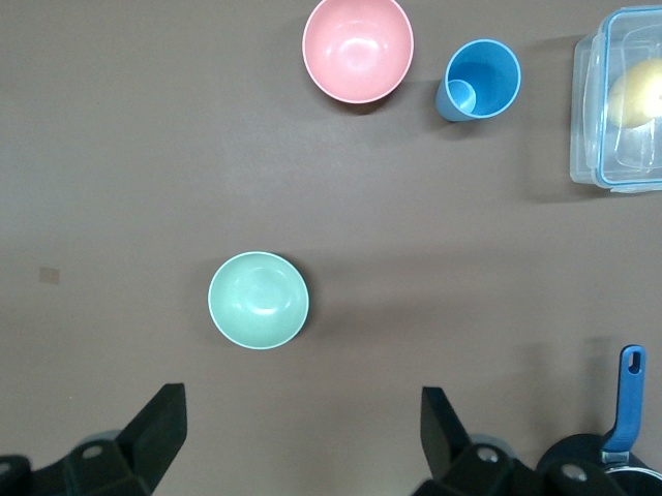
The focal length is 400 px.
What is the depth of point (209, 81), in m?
0.55
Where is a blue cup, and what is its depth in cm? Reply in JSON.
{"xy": [479, 87], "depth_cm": 52.2}
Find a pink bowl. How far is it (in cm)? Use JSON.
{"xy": [357, 43], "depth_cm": 52.6}
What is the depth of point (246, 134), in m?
0.55
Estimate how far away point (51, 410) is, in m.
0.62
